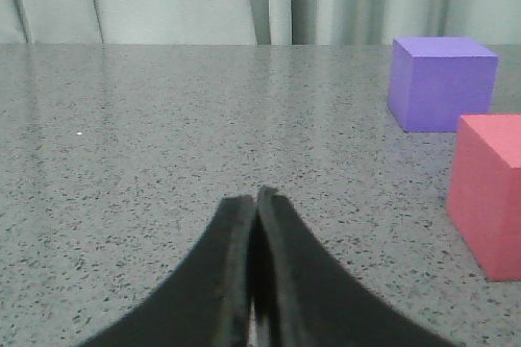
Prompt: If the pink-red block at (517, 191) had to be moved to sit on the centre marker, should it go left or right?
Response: Left.

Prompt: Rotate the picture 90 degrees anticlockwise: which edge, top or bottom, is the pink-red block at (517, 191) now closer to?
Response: Top.

